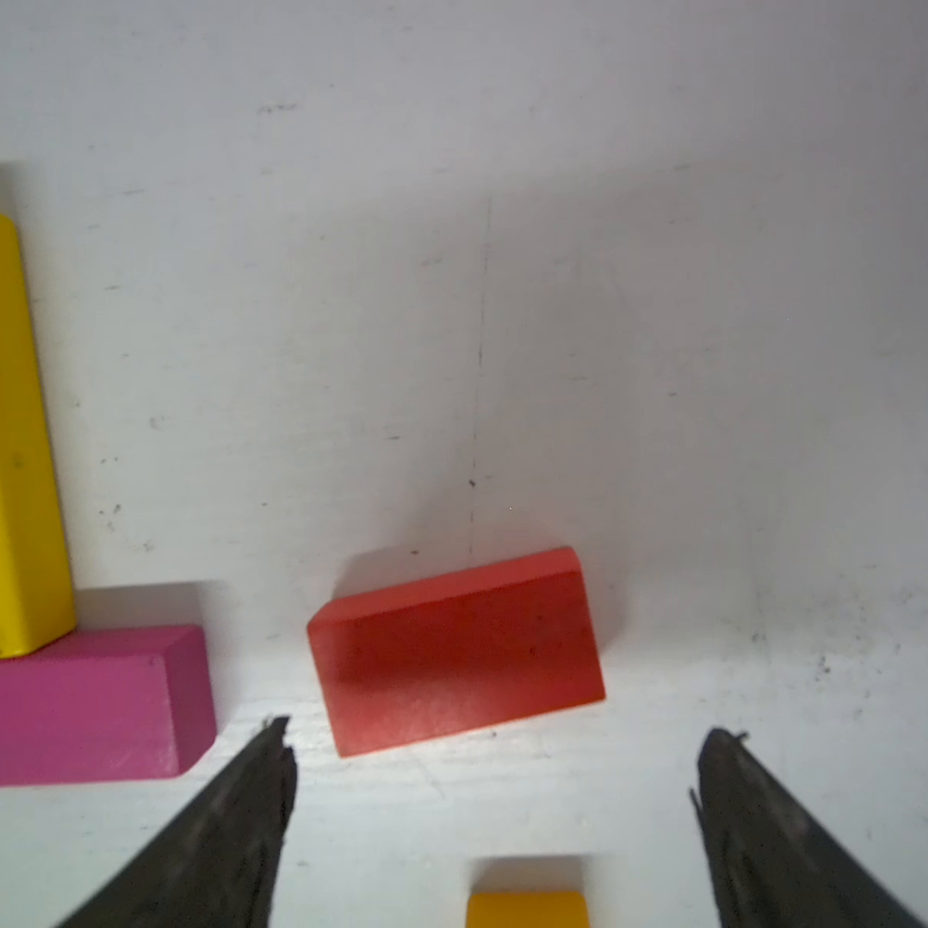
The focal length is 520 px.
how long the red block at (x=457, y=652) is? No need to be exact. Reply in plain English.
Looks like 2 in.
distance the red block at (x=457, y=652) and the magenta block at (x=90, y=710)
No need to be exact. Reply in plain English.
3 in
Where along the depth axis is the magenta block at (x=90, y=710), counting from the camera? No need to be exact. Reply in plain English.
That's 5 in.
